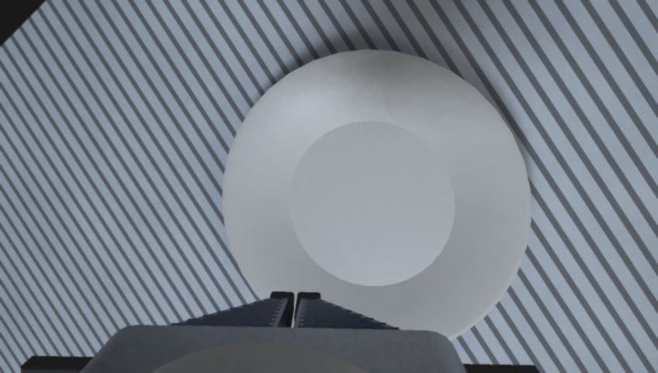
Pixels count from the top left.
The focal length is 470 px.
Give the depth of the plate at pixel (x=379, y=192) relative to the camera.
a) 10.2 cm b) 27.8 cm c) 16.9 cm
b
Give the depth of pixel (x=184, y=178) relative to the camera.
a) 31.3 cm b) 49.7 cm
a
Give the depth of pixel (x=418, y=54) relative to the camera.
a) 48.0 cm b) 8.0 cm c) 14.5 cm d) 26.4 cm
d
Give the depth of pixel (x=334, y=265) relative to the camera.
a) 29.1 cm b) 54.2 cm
a
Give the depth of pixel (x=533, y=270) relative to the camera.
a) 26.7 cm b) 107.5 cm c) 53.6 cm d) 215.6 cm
a
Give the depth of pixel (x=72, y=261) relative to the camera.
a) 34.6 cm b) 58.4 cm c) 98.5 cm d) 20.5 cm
a
